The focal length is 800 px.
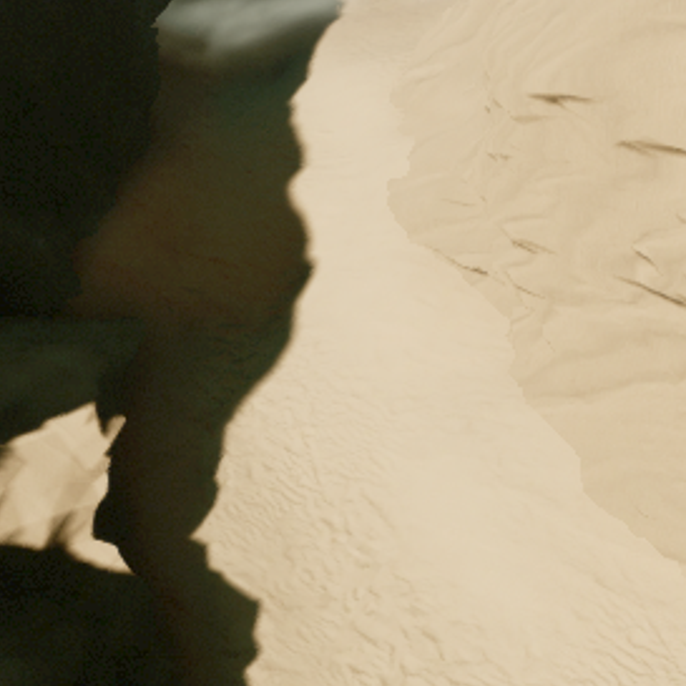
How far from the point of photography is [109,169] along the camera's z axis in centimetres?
2580

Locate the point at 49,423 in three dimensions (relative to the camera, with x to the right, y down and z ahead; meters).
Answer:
(-6.43, 1.74, 16.64)

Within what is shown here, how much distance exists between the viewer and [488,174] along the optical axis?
61.8ft

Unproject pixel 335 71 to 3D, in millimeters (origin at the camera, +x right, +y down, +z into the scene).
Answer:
(-482, -9857, 29330)

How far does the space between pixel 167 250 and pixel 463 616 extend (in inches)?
561

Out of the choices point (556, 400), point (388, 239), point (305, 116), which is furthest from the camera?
point (305, 116)

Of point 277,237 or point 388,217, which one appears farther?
point 277,237

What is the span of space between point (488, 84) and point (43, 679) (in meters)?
14.9

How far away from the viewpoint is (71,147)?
24.9 meters

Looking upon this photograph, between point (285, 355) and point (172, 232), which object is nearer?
point (285, 355)

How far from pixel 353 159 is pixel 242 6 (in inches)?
626

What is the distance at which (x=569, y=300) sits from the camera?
17.8m

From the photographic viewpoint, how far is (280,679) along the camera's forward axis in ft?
51.5

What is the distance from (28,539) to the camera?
578 inches

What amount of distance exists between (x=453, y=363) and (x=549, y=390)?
8.84 ft

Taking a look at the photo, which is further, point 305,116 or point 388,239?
point 305,116

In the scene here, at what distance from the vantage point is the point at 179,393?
21518 millimetres

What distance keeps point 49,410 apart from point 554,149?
11.8 m

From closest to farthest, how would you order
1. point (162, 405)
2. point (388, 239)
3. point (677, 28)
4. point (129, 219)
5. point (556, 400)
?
point (677, 28) < point (556, 400) < point (162, 405) < point (388, 239) < point (129, 219)

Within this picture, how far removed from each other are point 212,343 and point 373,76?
11174mm

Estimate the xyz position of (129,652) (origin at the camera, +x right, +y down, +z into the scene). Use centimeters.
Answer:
(-402, 571, 1450)

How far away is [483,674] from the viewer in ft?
51.3

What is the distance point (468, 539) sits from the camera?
1725 centimetres
